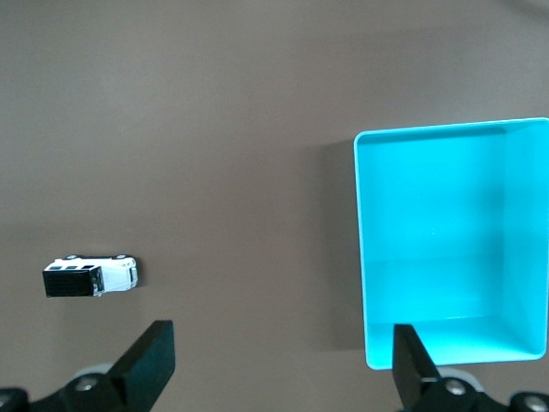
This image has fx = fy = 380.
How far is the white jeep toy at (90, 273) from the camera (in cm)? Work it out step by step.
Real span ≈ 6.0 cm
Endpoints: (90, 256), (90, 295)
Span in pixels = 295 - 256 = 39 px
Depth = focal length × real span / span in pixels = 380 × 6.0 / 39 = 58.5 cm
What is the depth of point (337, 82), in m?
0.536
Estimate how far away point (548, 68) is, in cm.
52.6
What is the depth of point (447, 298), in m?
0.593
